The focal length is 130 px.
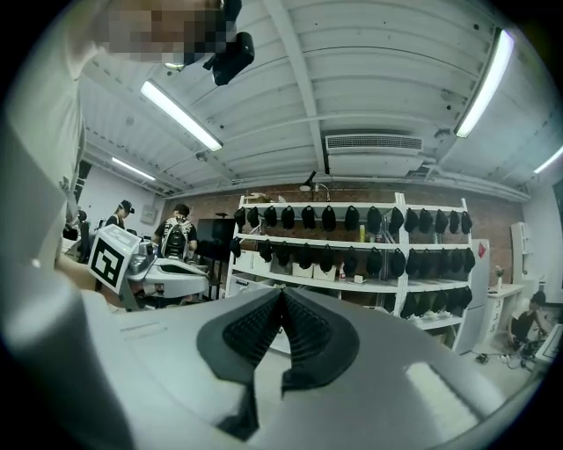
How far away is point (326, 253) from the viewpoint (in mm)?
1232

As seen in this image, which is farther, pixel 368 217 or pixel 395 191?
pixel 395 191

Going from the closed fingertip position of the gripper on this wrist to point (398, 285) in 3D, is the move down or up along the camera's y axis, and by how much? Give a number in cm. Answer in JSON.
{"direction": "down", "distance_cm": 53.7}

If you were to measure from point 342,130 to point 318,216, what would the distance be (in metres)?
1.251

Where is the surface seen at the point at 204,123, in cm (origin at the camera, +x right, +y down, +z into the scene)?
(-115.3, -144.3, 145.9)

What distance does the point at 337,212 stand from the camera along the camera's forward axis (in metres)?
1.499

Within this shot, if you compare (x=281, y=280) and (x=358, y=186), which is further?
(x=358, y=186)

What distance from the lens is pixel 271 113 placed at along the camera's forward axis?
4.425ft

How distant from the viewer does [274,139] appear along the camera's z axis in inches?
70.65

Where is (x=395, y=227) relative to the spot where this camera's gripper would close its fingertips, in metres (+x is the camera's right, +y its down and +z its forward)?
(1.073, -0.020, 0.956)

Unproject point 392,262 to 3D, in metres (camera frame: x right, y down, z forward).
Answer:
(1.005, 0.360, 1.009)

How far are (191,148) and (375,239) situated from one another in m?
3.040

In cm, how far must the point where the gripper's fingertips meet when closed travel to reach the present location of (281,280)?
174.2

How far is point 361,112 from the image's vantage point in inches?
44.38

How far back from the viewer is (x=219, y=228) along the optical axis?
6.998 feet

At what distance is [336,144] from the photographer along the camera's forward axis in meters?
1.418

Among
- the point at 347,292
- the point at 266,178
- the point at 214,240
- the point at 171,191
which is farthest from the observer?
the point at 171,191

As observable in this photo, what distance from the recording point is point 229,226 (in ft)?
6.745

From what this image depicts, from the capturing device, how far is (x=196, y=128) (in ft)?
3.787

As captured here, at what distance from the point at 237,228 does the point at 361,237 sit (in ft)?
5.194

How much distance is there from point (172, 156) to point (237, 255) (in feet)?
8.666

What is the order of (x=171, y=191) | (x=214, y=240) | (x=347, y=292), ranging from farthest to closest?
(x=171, y=191) > (x=214, y=240) > (x=347, y=292)

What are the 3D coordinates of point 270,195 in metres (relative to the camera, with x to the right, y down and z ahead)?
(-0.271, -0.534, 2.463)

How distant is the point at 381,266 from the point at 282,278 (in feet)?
3.287

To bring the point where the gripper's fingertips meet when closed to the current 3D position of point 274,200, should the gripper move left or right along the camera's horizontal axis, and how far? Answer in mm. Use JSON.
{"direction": "left", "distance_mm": 175}

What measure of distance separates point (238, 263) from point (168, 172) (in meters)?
3.495

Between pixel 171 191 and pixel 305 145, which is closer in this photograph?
pixel 305 145
